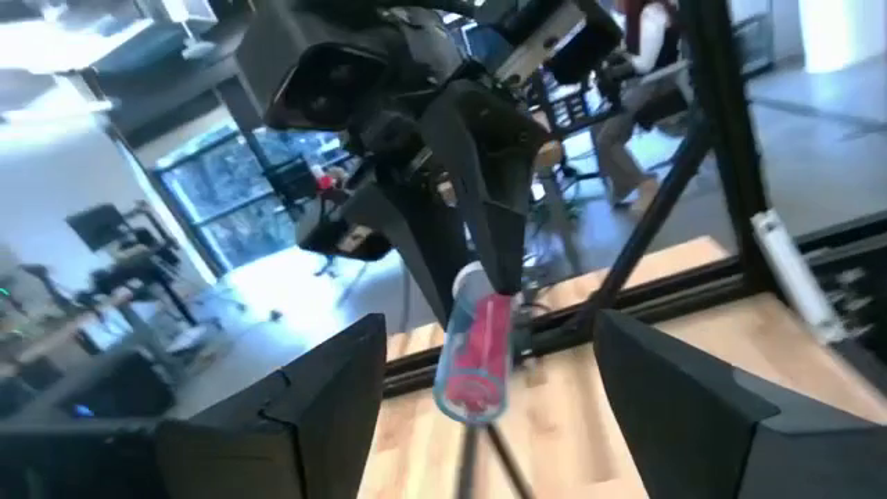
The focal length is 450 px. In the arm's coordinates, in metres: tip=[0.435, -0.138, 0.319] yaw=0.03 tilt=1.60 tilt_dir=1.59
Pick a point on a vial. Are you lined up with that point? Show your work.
Vial: at (476, 352)
Spot straight below the gripper: below the image
Gap right in the image: about -0.008 m
Gap up in the image: about 0.021 m
Image right, in the arm's axes = (cos(yaw), sin(yaw)) = (cos(0.03), sin(0.03)) = (1.000, 0.030)
Image up, in the arm's axes = (-sin(yaw), cos(yaw)) = (-0.030, 1.000)
Move = gap right * image right + gap up * image up = -0.008 * (1.000, 0.030) + 0.021 * (-0.030, 1.000) = (-0.009, 0.021) m
Goal = tip + move = (0.435, -0.138) + (-0.009, 0.021) = (0.426, -0.117) m
Length of the move = sqrt((-0.009)^2 + 0.021^2) = 0.023 m
Lined up (within 0.02 m)? 0.023 >= 0.02, so no
